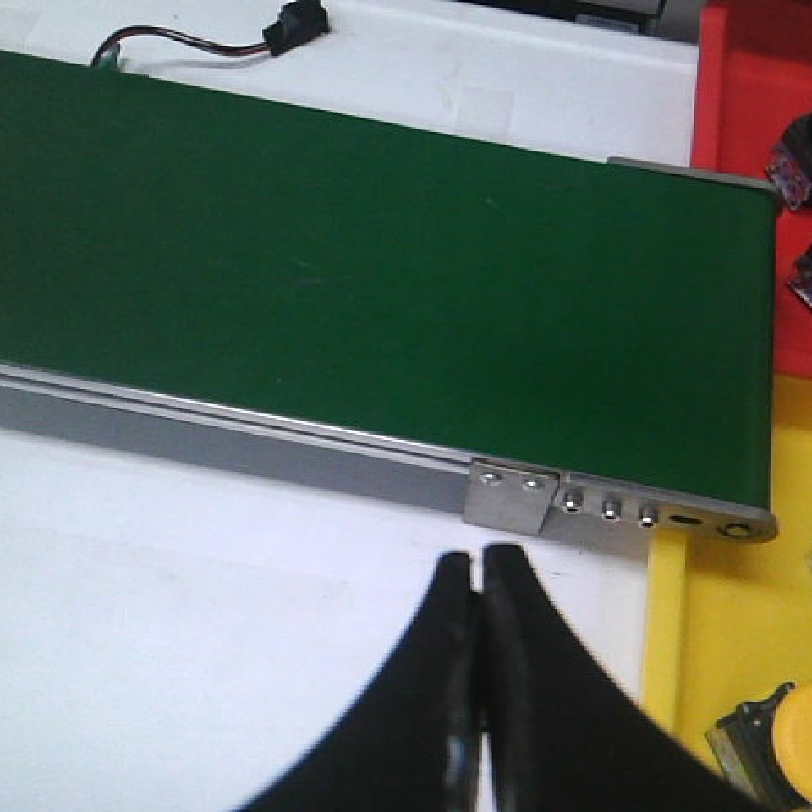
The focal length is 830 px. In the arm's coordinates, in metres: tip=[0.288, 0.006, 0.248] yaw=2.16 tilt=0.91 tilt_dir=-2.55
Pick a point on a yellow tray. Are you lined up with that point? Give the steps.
Yellow tray: at (743, 621)
Spot straight below the gripper: (492, 792)
Error right in the picture ~ 0.106 m
Error up in the picture ~ 0.060 m
Picture right, in the arm's axes = (cos(yaw), sin(yaw)) = (cos(2.16), sin(2.16)) = (-0.556, 0.831)
Picture up, in the arm's axes = (-sin(yaw), cos(yaw)) = (-0.831, -0.556)
Move = error right * picture right + error up * picture up = 0.106 * (-0.556, 0.831) + 0.060 * (-0.831, -0.556) = (-0.109, 0.055) m
Target = tip + move = (0.288, 0.006) + (-0.109, 0.055) = (0.179, 0.061) m
Length of the move = sqrt((-0.109)**2 + 0.055**2) = 0.122 m
Lined up (within 0.02 m)? 0.122 >= 0.02, so no
